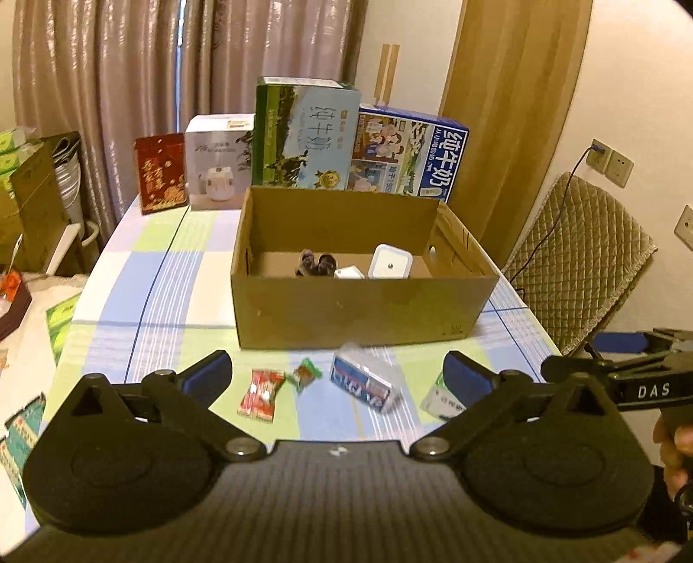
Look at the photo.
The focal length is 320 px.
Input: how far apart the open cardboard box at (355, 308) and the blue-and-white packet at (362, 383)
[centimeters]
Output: 9.0 centimeters
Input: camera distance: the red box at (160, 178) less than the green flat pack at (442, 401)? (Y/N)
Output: N
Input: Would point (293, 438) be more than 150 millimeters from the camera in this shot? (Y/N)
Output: Y
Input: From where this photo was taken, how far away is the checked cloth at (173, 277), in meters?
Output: 0.489 meters
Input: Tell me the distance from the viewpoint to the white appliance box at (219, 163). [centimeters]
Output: 59.0 centimeters
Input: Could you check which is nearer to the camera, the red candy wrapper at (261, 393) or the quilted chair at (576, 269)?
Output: the red candy wrapper
